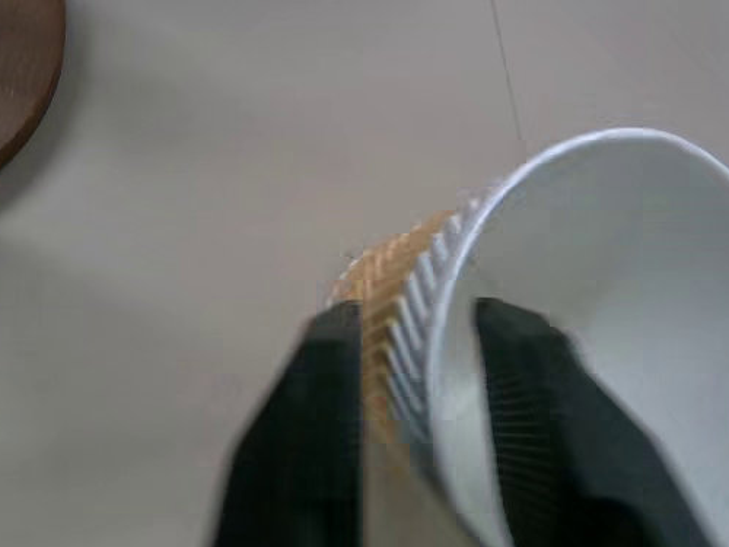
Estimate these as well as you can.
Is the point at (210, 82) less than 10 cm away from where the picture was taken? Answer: no
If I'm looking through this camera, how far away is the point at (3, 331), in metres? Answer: 0.129 m
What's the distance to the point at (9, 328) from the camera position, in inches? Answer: 5.1 in
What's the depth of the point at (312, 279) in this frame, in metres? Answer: 0.170 m
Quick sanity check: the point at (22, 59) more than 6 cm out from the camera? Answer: yes
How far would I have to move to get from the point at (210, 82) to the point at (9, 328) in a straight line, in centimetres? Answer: 8.4 cm
